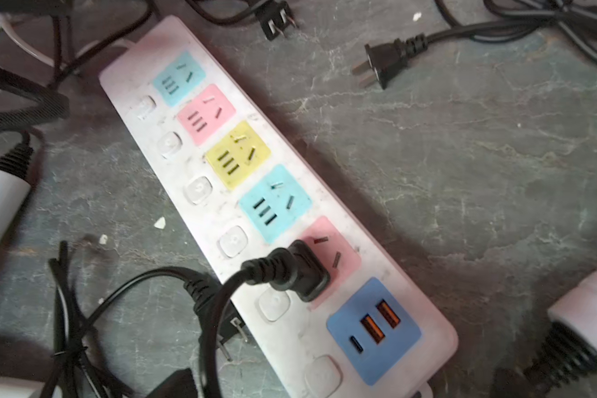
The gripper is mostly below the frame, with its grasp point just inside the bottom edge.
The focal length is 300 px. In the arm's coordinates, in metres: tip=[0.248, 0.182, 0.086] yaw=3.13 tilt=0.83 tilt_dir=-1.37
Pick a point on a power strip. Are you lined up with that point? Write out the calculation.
Power strip: at (354, 349)
Going straight down, the gripper lands at: (367, 371)
Offset right in the image ≈ -0.005 m
Offset up in the image ≈ 0.009 m
Image right, in the arm's axes = (cos(yaw), sin(yaw)) = (cos(3.13), sin(3.13)) = (-1.000, 0.012)
Image up, in the arm's axes = (-sin(yaw), cos(yaw)) = (-0.012, -1.000)
Move = offset right × image right + offset up × image up = -0.005 × (-1.000, 0.012) + 0.009 × (-0.012, -1.000) = (0.005, -0.009) m
Target = tip + move = (0.248, 0.182) + (0.005, -0.009) = (0.253, 0.173) m
Distance to move = √(0.005² + (-0.009)²) = 0.010 m
Lined up (within 0.02 m)? 0.010 < 0.02, so yes
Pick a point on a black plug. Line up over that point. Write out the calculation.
Black plug: at (291, 268)
Going straight down, the gripper lands at: (367, 371)
Offset right in the image ≈ -0.029 m
Offset up in the image ≈ 0.041 m
Image right, in the arm's axes = (cos(yaw), sin(yaw)) = (cos(3.13), sin(3.13)) = (-1.000, 0.012)
Image up, in the arm's axes = (-sin(yaw), cos(yaw)) = (-0.012, -1.000)
Move = offset right × image right + offset up × image up = -0.029 × (-1.000, 0.012) + 0.041 × (-0.012, -1.000) = (0.029, -0.041) m
Target = tip + move = (0.248, 0.182) + (0.029, -0.041) = (0.277, 0.141) m
Distance to move = √(0.029² + (-0.041)²) = 0.050 m
Lined up already (within 0.02 m)? 0.050 ≥ 0.02, so no
